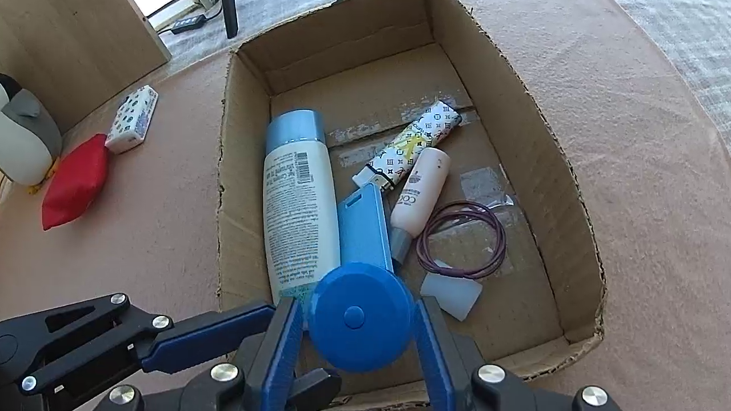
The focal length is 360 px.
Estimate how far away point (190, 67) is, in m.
0.373
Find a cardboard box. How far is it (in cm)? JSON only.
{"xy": [369, 60], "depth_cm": 27.4}
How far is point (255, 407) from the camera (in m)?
0.066
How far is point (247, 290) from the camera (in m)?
0.181
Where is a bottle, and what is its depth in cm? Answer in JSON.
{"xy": [299, 199], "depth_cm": 20.4}
